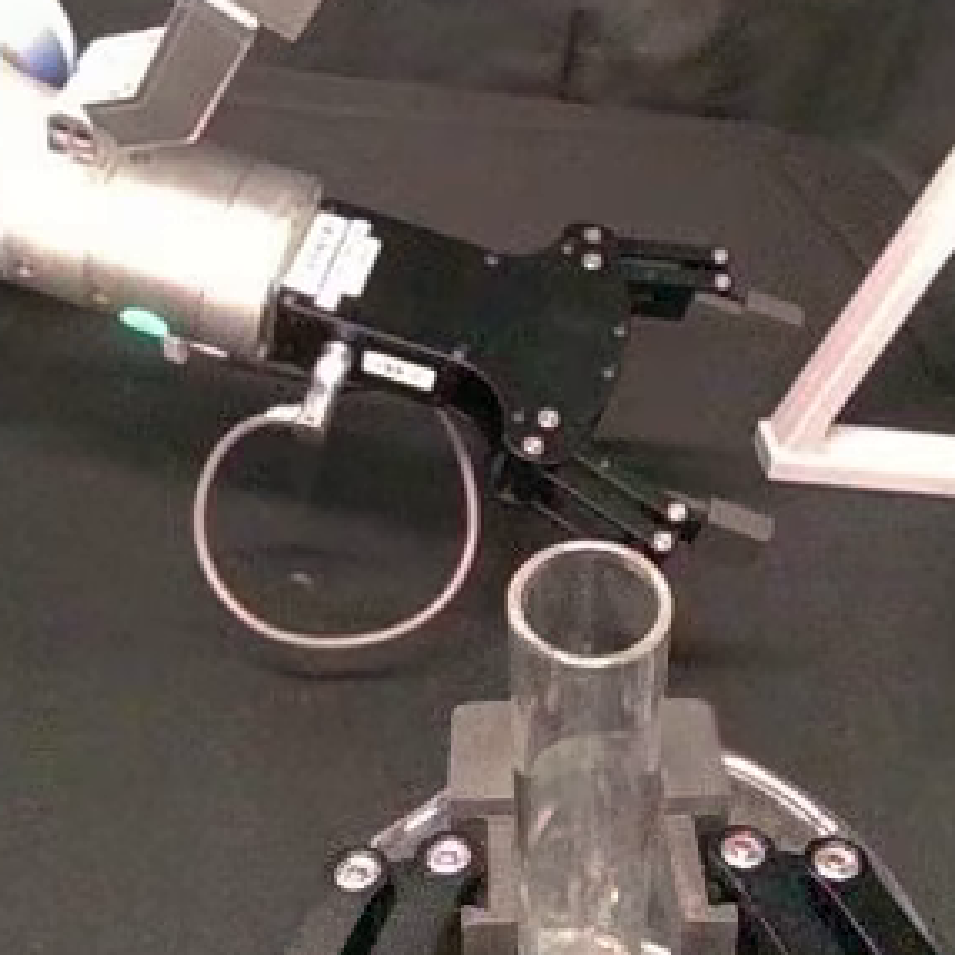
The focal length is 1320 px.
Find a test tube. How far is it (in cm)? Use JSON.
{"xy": [586, 599], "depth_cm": 14.4}
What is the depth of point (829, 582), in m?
0.48
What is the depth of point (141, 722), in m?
0.38
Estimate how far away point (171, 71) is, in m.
0.31
